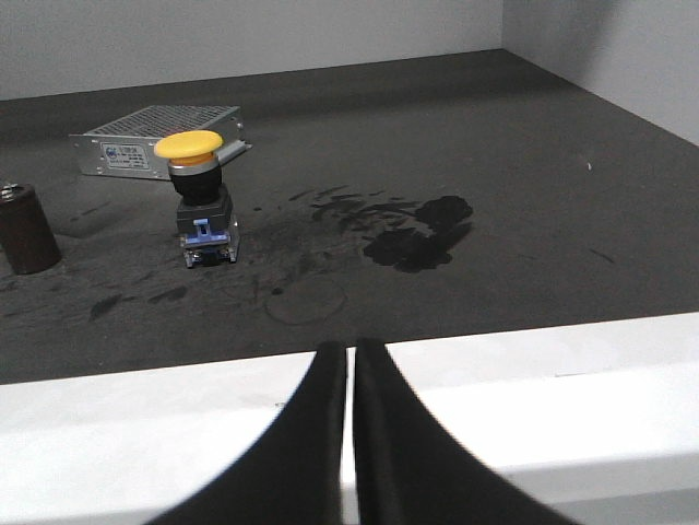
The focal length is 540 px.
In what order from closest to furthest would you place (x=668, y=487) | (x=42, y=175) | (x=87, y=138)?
(x=668, y=487)
(x=87, y=138)
(x=42, y=175)

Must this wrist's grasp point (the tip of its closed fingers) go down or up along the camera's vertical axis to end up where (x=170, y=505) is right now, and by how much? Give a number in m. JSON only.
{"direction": "down", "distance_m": 0.050}

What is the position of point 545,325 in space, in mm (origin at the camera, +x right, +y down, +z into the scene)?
(93, 38, 256)

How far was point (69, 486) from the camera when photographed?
17.9 centimetres

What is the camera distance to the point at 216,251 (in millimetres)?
333

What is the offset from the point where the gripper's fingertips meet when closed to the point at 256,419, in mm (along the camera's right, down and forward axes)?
(-33, 32, 72)

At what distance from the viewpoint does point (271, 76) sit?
0.86 meters

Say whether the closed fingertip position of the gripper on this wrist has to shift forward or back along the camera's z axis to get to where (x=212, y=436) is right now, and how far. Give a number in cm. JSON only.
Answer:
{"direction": "forward", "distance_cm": 6.8}

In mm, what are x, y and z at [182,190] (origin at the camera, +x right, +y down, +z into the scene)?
(-96, -31, 316)

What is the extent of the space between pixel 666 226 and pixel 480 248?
0.11 meters

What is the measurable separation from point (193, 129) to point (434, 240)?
0.844 feet

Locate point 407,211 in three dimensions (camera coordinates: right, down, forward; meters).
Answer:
(0.041, -0.023, 0.378)

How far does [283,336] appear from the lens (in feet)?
0.88

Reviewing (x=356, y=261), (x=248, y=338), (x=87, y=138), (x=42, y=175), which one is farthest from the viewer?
(x=42, y=175)

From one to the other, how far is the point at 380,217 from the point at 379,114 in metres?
0.27

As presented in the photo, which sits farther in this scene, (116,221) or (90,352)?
(116,221)

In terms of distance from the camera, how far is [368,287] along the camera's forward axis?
29.9 cm

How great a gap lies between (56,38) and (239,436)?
874 mm

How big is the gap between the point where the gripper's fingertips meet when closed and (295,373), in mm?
93

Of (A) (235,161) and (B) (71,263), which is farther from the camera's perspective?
(A) (235,161)

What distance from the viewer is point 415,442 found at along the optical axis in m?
0.08

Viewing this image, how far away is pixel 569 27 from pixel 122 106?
0.58m

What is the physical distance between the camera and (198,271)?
0.33 m

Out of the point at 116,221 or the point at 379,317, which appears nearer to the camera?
the point at 379,317

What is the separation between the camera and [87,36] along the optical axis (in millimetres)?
851

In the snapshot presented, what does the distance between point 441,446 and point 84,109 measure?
809 millimetres

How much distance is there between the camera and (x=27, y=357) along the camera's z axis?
27.2 cm
